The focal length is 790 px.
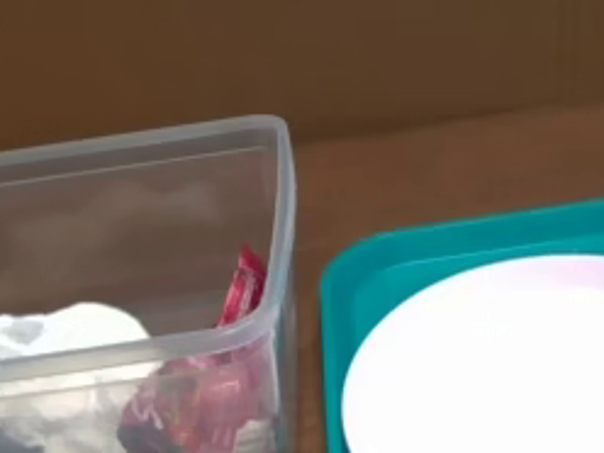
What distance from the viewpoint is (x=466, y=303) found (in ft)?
1.223

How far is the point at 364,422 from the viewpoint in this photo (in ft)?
1.023

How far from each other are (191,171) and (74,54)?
0.248m

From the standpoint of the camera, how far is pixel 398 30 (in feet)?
1.901

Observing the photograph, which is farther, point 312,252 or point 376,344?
point 312,252

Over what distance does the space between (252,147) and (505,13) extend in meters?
0.270

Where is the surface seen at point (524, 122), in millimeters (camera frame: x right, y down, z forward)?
(165, -76, 584)

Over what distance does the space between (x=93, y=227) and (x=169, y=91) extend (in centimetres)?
21.5

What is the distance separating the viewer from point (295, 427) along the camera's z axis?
34.1 centimetres

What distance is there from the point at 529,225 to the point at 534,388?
0.126 meters

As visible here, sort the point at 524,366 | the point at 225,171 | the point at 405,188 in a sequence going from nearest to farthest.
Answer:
the point at 524,366, the point at 225,171, the point at 405,188

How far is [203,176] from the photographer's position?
0.408m

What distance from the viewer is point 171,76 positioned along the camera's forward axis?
1.989 feet

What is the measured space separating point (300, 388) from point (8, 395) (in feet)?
0.479

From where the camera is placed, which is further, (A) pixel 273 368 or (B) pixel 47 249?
(B) pixel 47 249

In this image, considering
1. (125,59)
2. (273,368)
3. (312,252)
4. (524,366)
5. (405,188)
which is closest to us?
(273,368)

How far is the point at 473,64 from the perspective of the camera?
1.937 ft

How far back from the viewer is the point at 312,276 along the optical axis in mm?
451

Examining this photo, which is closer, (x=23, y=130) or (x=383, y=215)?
(x=383, y=215)

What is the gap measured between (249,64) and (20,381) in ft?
1.268

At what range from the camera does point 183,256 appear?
43.3cm

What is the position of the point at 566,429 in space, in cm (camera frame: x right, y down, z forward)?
(10.5, 8.1, 30.9)

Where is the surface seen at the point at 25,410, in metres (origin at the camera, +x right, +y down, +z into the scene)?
(-0.092, 0.061, 0.264)
